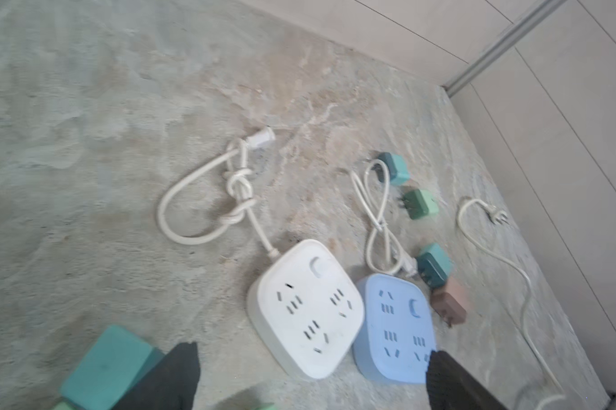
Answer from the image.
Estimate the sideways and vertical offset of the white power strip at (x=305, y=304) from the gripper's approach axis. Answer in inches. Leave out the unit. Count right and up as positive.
-0.2, -4.8
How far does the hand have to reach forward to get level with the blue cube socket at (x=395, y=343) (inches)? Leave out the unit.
5.6
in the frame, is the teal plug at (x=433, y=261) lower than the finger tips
No
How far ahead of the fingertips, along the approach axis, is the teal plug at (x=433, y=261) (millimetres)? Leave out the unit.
259
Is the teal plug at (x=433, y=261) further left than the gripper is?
No
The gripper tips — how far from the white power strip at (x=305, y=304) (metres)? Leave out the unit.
0.181
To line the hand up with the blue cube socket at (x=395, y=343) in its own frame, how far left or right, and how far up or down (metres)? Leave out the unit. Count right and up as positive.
0.086, -0.184
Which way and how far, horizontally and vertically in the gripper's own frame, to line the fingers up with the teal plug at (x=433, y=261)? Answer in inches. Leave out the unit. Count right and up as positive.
6.7, -7.3
